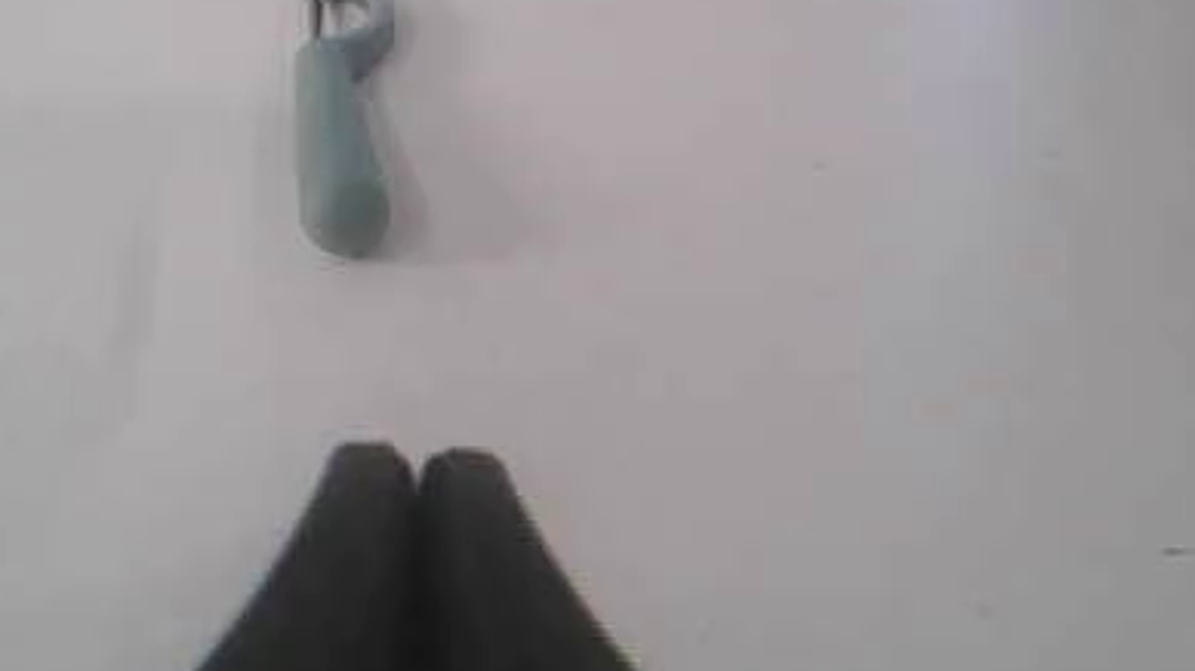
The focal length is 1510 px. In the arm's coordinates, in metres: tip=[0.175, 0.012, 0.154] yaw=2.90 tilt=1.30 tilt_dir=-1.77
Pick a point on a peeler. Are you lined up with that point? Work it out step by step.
Peeler: at (334, 118)
Going straight down, the gripper lands: below the picture
Gap right in the picture ≈ -0.039 m
Gap up in the picture ≈ 0.276 m
Picture right, in the arm's axes = (cos(yaw), sin(yaw)) = (cos(2.90), sin(2.90)) = (-0.971, 0.239)
Picture up, in the arm's axes = (-sin(yaw), cos(yaw)) = (-0.239, -0.971)
Move = gap right × picture right + gap up × picture up = -0.039 × (-0.971, 0.239) + 0.276 × (-0.239, -0.971) = (-0.028, -0.277) m
New position = tip + move = (0.175, 0.012) + (-0.028, -0.277) = (0.147, -0.265) m
Length of the move = √((-0.028)² + (-0.277)²) = 0.278 m
Lined up (within 0.02 m)? 0.278 ≥ 0.02, so no
